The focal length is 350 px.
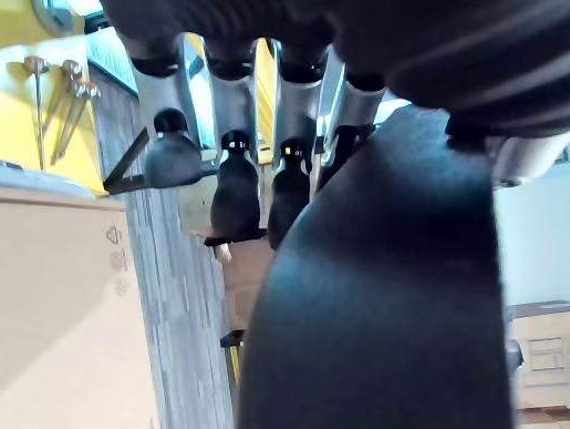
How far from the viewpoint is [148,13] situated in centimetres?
7.6

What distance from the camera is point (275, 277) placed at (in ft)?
0.218

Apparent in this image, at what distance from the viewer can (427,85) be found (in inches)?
2.71

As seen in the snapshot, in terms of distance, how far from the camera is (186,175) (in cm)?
11.0

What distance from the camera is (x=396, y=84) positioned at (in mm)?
70

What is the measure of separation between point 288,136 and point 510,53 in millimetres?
78

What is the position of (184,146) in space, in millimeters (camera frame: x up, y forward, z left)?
(21, 108, 31)

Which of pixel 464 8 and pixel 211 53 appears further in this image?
pixel 211 53

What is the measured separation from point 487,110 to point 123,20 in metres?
0.079

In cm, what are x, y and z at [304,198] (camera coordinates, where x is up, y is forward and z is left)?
(0.5, 11.9, -0.7)

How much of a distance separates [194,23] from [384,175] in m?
0.051

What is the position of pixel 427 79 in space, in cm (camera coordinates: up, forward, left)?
(2.4, 6.7, -2.6)

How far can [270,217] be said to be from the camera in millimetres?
119

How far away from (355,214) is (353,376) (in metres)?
0.030

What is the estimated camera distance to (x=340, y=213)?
0.068 meters

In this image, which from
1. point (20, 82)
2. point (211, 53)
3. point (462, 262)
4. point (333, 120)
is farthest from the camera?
point (20, 82)

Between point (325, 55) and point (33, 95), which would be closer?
point (325, 55)

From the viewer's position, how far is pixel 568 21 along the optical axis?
0.049m

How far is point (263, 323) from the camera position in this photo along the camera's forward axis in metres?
0.062

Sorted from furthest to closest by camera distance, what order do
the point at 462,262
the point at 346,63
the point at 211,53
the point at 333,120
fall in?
the point at 333,120 → the point at 211,53 → the point at 346,63 → the point at 462,262

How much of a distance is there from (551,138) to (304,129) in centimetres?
7.0

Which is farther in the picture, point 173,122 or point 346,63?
point 173,122

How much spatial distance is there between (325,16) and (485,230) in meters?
0.044
